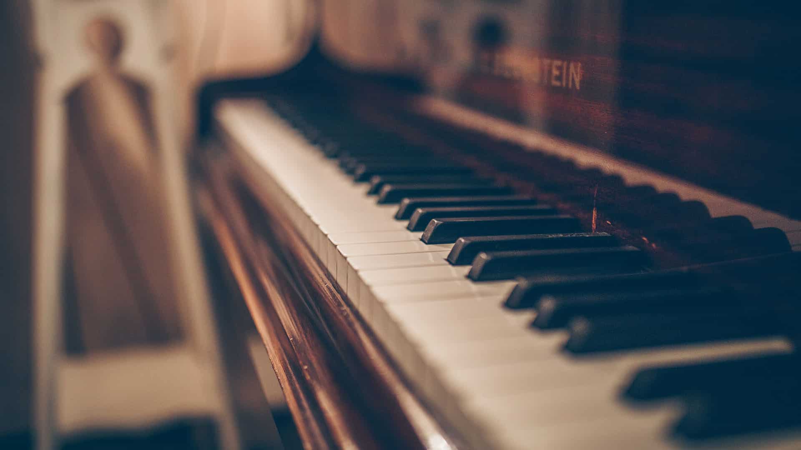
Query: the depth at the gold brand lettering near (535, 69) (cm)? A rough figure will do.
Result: 61 cm.
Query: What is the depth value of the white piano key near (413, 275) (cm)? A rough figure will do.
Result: 45 cm.
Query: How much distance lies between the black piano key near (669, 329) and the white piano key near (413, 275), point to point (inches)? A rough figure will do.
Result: 5 in.
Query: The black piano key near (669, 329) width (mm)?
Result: 12 mm.
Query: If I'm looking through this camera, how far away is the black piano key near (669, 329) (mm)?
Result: 380 mm.
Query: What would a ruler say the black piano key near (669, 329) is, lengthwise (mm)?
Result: 83 mm.
